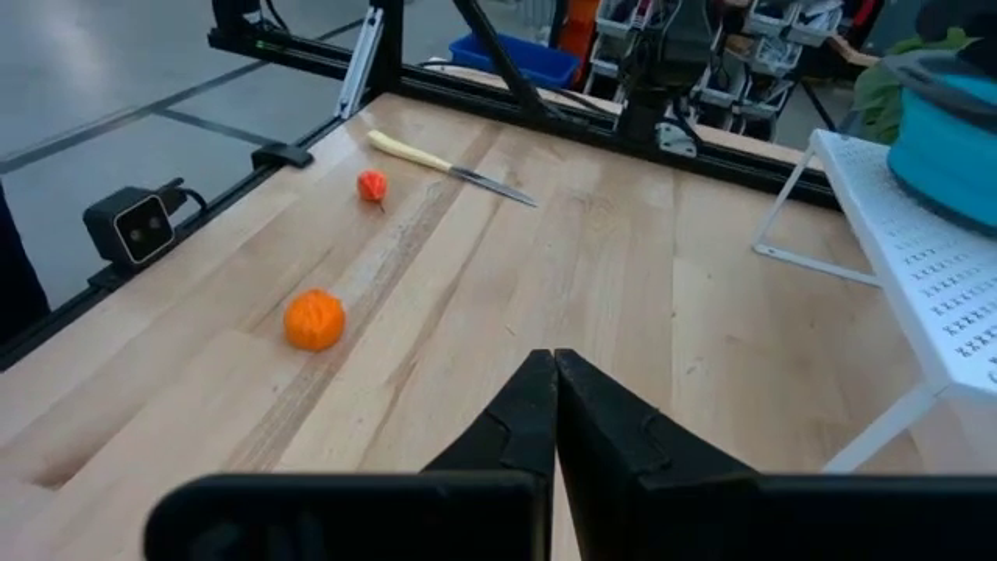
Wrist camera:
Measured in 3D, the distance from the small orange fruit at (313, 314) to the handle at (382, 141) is 11.8 inches.
